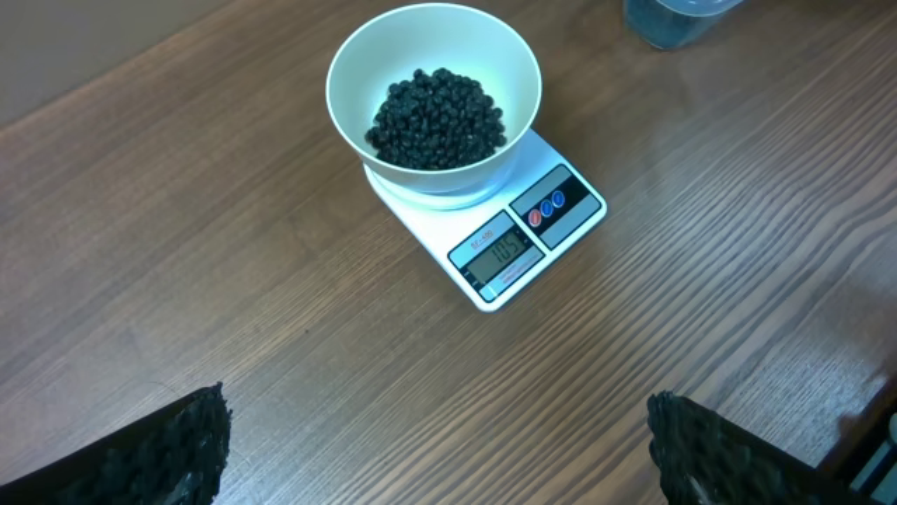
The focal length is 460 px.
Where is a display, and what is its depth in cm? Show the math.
Pixel: (506, 247)
Edges: (474, 276), (518, 239)
Size in pixels = √((518 − 474)² + (276 − 239)²) = 57 px
Physical size ≈ 5.0 cm
Depth = focal length × physical size ÷ size in pixels = 460 × 5.0 ÷ 57 = 40.4 cm
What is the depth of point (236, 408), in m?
0.365
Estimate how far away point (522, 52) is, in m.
0.365
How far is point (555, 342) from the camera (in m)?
0.382
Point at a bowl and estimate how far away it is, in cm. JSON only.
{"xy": [428, 37], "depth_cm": 40.0}
